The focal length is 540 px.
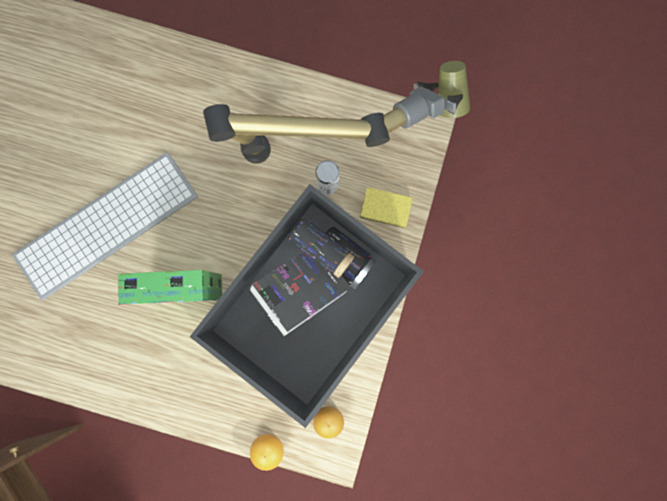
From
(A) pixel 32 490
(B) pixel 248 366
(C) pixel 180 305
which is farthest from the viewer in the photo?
(A) pixel 32 490

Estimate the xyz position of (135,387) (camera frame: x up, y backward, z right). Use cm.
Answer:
(-31.9, -126.0, -46.0)

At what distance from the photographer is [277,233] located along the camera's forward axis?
3.703 ft

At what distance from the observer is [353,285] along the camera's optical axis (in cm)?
122.6

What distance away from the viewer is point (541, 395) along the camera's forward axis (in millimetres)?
2193

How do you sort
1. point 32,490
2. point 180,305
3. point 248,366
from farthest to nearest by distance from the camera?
point 32,490 > point 180,305 > point 248,366

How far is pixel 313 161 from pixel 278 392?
545 millimetres

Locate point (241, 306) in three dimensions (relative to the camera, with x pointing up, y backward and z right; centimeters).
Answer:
(-13.3, -127.6, -21.7)

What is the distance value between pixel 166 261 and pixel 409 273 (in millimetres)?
572

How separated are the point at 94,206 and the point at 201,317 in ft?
1.19

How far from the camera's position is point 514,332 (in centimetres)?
221.2

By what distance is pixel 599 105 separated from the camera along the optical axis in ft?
7.54

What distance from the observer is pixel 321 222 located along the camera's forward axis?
4.252 ft

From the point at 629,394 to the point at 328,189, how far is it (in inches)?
67.11

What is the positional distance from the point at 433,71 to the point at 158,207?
1472 millimetres

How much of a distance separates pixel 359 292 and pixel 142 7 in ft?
5.75

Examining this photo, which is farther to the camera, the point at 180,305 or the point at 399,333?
the point at 399,333

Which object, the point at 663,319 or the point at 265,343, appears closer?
the point at 265,343

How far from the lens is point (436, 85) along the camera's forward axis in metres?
1.25

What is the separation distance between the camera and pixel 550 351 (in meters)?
2.21

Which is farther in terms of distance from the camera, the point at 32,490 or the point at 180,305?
the point at 32,490

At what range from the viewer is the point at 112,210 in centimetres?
127.9

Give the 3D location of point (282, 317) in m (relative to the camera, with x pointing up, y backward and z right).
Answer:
(-0.135, -1.090, -0.103)
